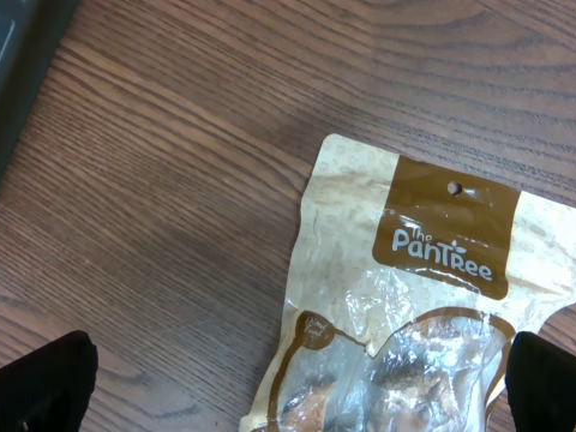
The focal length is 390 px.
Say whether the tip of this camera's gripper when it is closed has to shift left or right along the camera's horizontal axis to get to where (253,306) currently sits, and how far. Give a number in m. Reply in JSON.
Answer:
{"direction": "left", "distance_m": 0.021}

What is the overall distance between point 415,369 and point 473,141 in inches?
5.04

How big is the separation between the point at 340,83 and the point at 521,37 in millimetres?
102

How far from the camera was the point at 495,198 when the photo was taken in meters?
0.211

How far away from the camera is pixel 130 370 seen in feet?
0.802

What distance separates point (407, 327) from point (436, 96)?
128 millimetres

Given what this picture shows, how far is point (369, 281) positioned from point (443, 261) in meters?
0.039

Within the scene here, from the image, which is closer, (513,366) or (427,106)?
(513,366)

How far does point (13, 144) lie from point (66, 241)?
70 mm

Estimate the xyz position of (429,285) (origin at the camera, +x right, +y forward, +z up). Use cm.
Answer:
(7.1, 19.5, -3.5)

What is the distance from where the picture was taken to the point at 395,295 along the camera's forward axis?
0.198 m

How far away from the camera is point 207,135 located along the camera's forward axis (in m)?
0.233

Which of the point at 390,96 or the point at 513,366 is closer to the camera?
the point at 513,366

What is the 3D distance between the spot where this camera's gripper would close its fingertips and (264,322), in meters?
0.141

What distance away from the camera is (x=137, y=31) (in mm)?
237

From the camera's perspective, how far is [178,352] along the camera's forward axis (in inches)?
9.45

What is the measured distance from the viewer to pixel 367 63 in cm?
22.1

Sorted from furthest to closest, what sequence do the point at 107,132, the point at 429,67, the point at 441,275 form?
1. the point at 107,132
2. the point at 429,67
3. the point at 441,275

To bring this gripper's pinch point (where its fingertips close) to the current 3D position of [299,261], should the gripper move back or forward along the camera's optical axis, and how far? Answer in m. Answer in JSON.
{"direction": "forward", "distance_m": 0.124}

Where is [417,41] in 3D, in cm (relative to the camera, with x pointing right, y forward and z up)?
(7.3, 21.8, 9.9)

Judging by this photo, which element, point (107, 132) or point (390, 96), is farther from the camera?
point (107, 132)

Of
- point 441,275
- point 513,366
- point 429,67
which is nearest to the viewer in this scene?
point 513,366

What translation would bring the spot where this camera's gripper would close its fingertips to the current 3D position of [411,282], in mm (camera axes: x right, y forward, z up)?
(61, 100, 0)

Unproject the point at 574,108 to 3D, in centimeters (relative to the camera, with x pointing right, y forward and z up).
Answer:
(15.7, 20.9, 5.9)

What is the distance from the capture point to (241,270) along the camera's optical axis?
233 mm

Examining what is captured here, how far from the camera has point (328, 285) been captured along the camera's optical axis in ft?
0.683

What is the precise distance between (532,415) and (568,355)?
0.051ft
